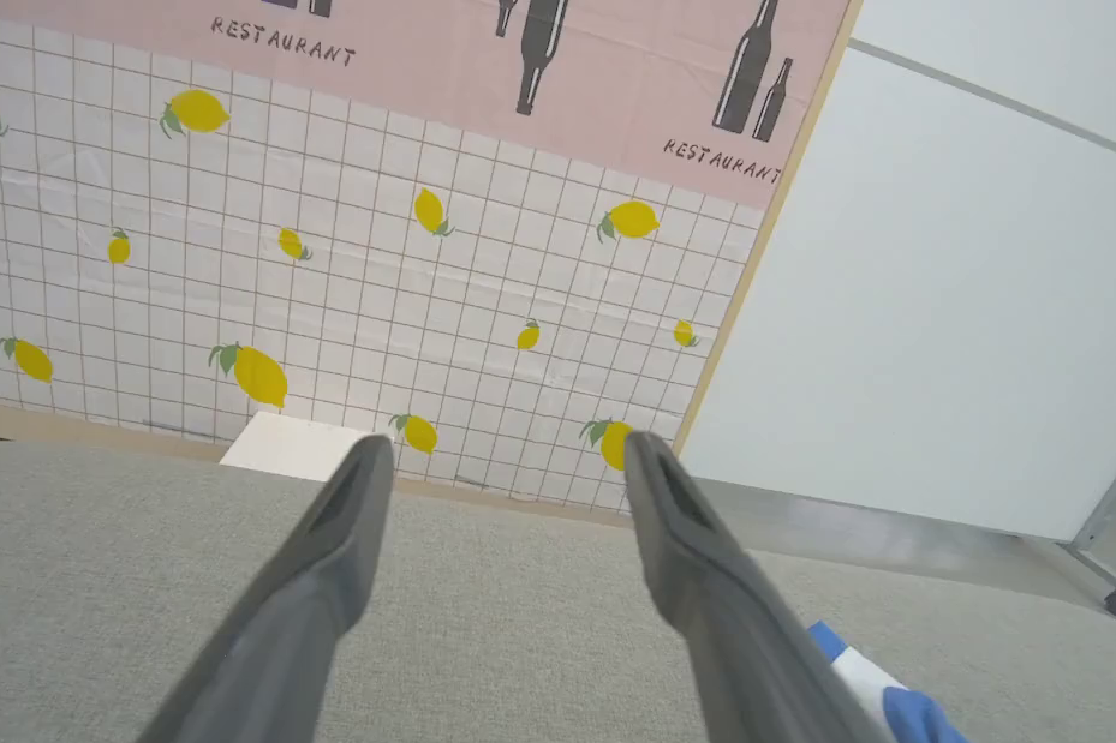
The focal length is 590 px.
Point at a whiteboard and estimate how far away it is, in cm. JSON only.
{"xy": [1003, 283], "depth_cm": 104.6}
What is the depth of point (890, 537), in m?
1.293
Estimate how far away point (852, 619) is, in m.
0.419
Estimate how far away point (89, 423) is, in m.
0.929
